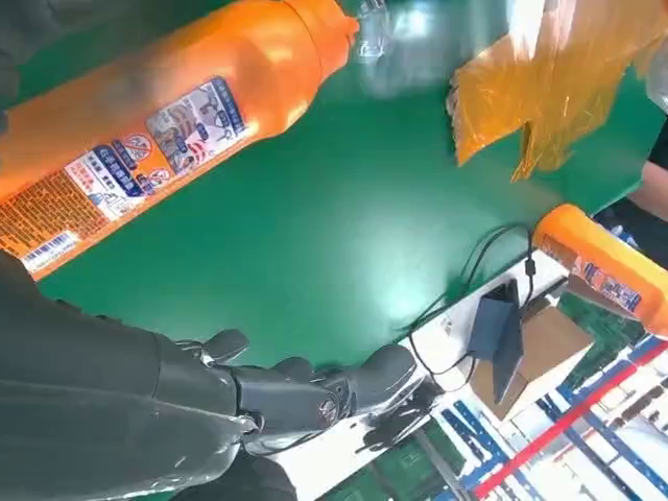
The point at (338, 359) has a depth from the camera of 0.713m.
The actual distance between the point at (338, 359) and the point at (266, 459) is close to 0.252m.
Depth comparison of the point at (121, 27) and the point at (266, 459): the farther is the point at (266, 459).
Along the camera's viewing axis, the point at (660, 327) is 0.659m out.
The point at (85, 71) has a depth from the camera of 0.270m.
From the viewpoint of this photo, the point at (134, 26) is 0.270m away.
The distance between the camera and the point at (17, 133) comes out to 0.213m.
